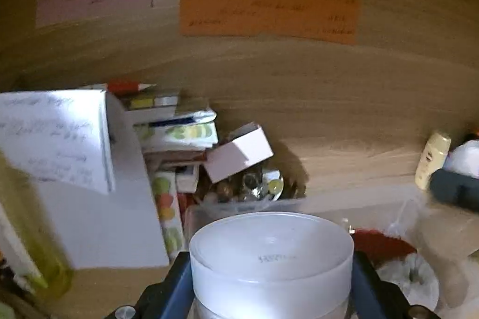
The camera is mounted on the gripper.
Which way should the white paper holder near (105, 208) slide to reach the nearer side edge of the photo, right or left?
Left
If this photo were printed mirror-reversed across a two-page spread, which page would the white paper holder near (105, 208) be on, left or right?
Right
